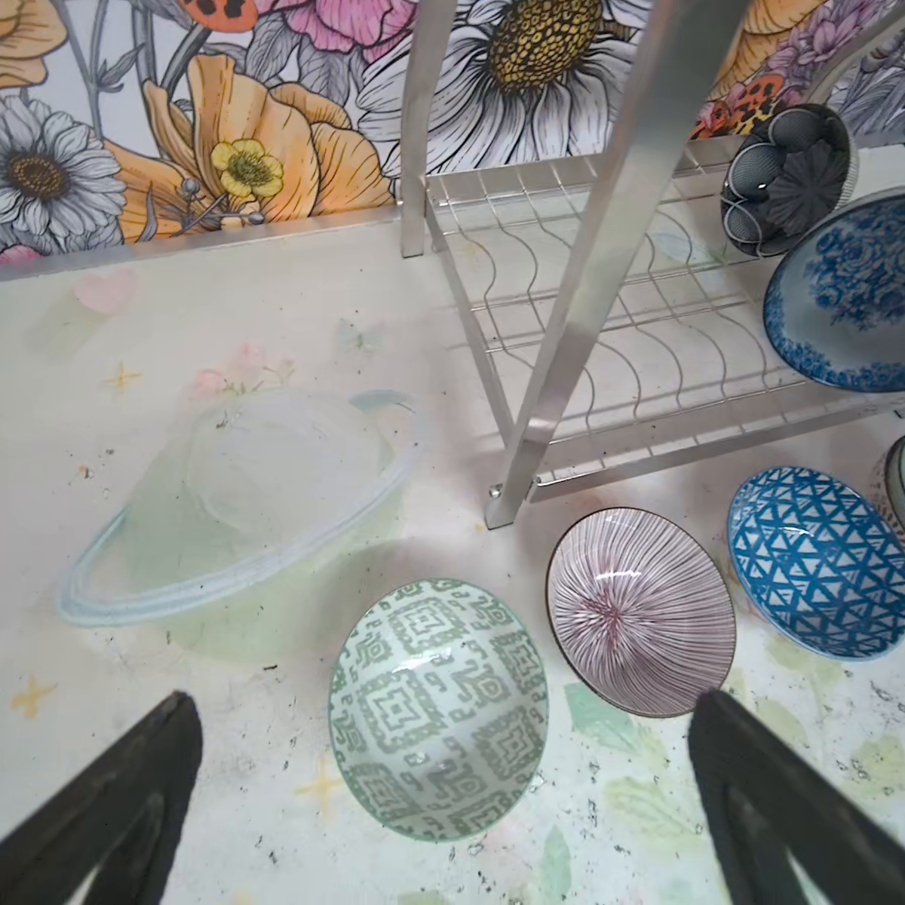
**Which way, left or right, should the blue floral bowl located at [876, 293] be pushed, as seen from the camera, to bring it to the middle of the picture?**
left

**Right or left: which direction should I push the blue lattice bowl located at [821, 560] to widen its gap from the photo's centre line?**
right

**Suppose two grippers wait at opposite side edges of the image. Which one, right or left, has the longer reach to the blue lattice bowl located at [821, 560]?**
left

